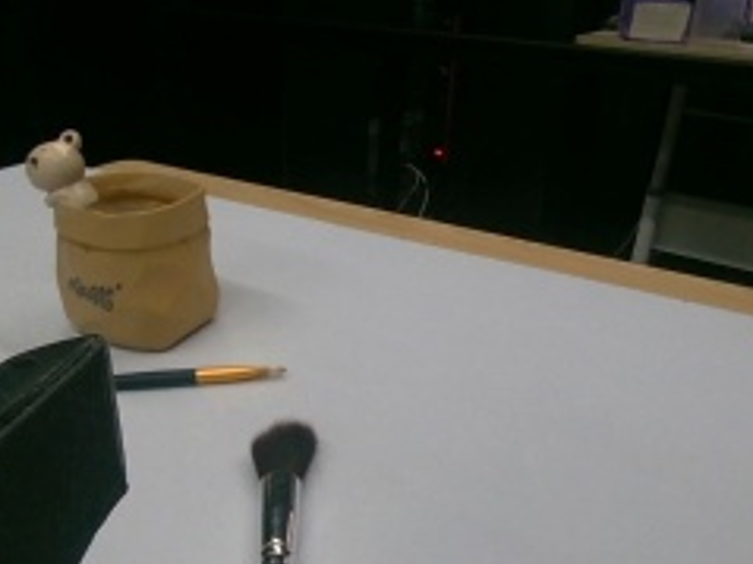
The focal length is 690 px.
**Question:** Measure the width of the tan sack-shaped holder from the image.
**Answer:** Around 3.0 in.

**Question:** Compute the norm of the vector from the brush at column 285, row 445 to the tan sack-shaped holder at column 137, row 285.
**Answer:** Around 5.1 in.

